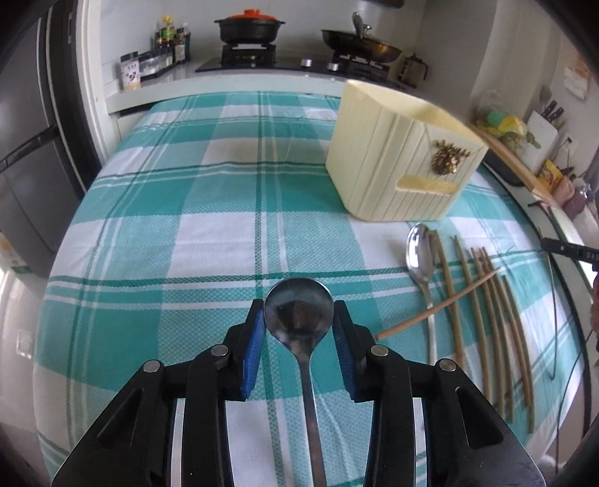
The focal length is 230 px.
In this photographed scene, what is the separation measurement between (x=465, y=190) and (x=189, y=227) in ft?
1.506

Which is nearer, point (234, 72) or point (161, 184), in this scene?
point (161, 184)

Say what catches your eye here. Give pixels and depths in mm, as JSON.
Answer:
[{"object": "ribbed utensil holder", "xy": [378, 157], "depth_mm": 188}, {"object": "tablecloth", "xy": [380, 256], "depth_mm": 222}]

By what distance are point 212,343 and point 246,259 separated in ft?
0.257

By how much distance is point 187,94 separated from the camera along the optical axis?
1.447ft

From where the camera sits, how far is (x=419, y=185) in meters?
0.212

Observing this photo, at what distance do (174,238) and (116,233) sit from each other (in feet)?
0.249

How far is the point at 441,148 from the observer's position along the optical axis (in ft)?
0.570

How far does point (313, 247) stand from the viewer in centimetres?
21.6

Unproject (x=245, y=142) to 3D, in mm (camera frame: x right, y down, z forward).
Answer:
(-79, -161, 323)

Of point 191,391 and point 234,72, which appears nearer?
point 191,391

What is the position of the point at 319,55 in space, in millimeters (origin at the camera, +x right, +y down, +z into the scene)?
(109, -935, 832)

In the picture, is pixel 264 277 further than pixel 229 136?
No

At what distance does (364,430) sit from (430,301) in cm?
13.3

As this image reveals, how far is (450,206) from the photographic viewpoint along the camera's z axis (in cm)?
25.1

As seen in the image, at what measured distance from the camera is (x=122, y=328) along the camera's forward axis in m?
0.140

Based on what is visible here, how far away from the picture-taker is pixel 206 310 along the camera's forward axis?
0.540 feet

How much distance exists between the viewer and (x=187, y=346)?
14.5 centimetres
